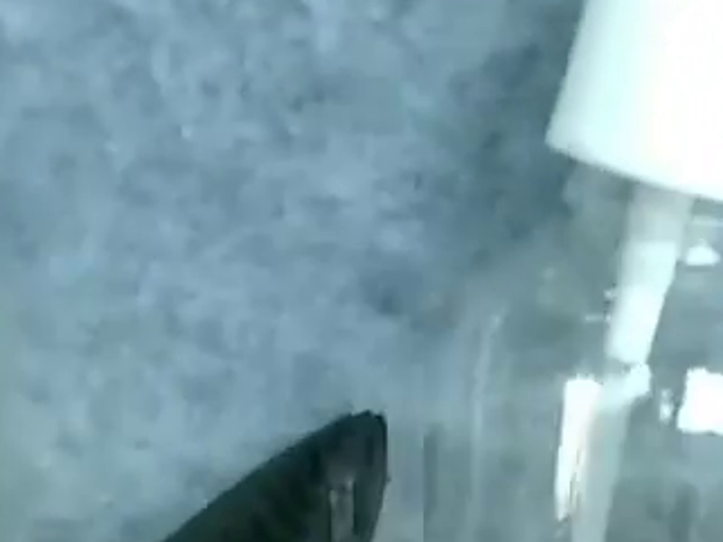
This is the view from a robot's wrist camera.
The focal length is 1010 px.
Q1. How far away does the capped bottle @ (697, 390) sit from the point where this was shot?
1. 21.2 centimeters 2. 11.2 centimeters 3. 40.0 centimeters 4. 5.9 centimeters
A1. 2.

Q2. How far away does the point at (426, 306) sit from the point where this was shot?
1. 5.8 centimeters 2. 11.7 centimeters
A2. 2.

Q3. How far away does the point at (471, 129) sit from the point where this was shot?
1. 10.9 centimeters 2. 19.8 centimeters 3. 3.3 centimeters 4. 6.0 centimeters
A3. 1.

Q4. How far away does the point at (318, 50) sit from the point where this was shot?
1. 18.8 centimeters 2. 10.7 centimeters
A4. 2.

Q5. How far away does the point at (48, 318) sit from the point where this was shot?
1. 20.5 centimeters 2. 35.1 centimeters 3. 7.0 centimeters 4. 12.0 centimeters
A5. 4.

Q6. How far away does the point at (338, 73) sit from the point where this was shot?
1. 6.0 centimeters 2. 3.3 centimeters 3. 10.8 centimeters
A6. 3.

